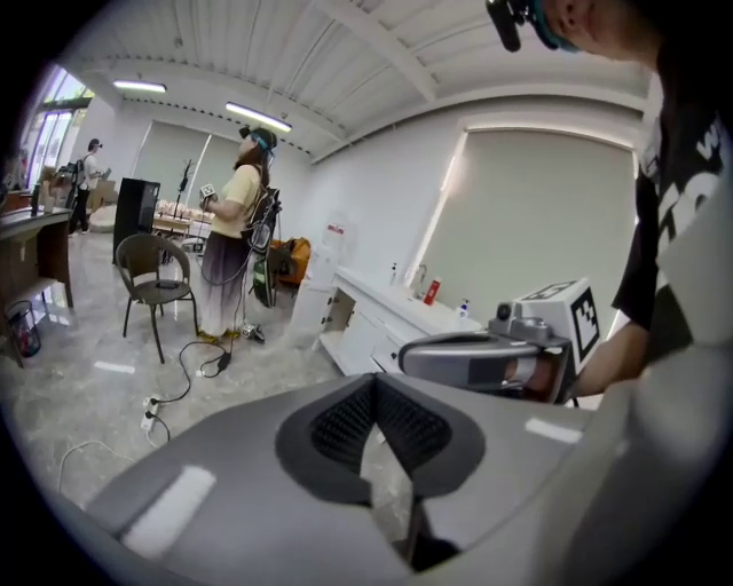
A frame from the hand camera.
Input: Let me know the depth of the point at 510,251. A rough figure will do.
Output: about 98 cm
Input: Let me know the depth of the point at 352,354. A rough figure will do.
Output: about 107 cm
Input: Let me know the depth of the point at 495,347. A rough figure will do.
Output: about 11 cm
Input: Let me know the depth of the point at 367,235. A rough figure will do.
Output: about 188 cm
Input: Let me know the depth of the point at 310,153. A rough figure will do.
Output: about 344 cm
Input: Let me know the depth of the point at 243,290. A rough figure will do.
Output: about 110 cm
